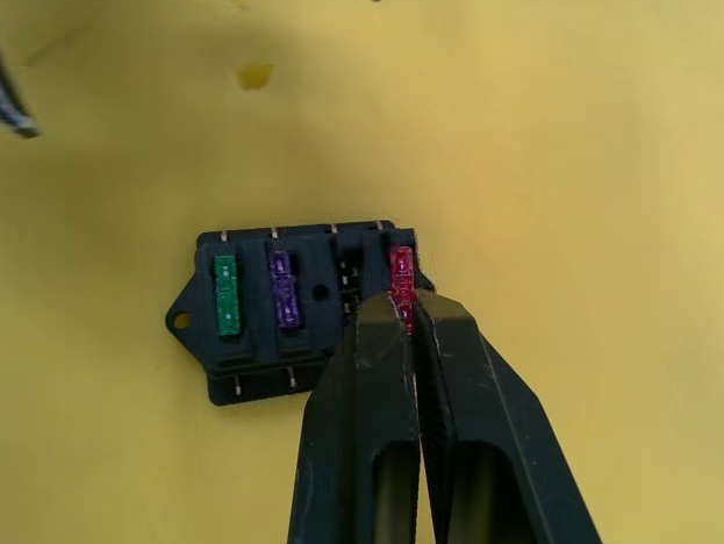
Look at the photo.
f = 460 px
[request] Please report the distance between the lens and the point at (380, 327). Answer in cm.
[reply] 7.6
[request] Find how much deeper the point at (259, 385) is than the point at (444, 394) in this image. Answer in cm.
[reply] 6.1
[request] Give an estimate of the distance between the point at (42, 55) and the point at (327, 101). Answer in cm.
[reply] 8.7
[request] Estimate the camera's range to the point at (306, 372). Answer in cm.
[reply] 13.0
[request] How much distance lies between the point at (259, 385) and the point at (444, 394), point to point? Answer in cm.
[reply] 7.5
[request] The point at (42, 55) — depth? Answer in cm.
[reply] 13.4
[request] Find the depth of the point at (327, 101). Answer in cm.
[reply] 15.6
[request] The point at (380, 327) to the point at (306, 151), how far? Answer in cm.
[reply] 9.2
